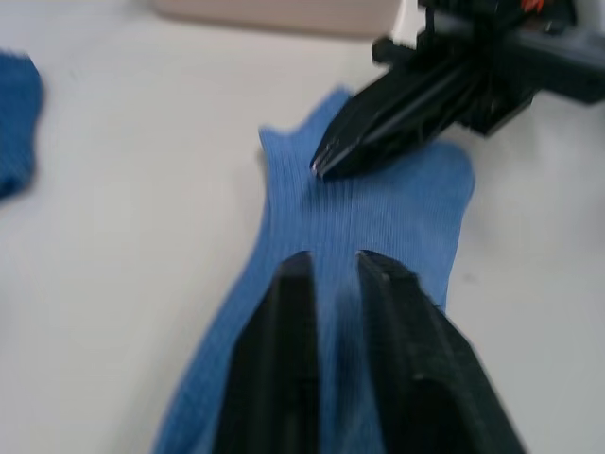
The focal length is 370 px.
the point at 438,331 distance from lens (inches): 2.5
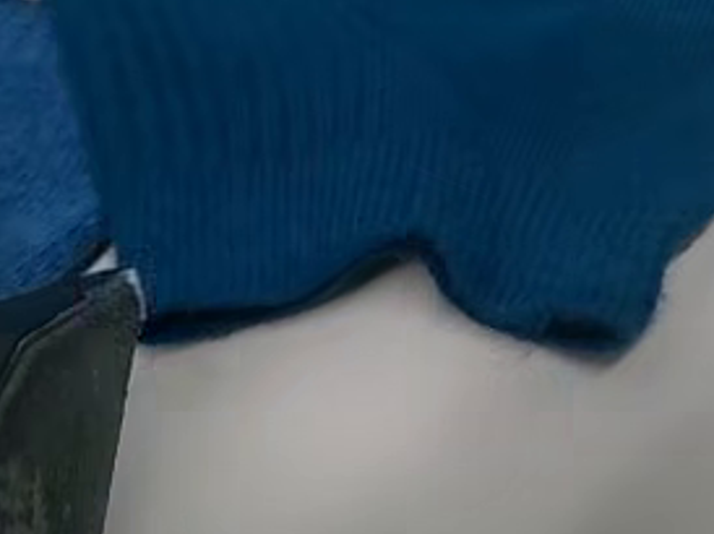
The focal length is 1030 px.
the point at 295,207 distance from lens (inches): 4.5
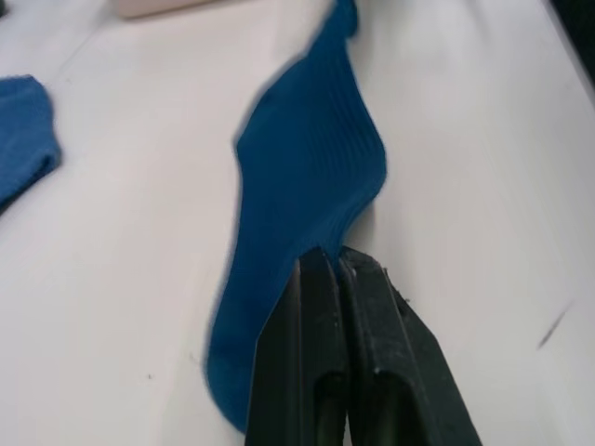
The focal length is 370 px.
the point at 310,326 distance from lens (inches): 2.5
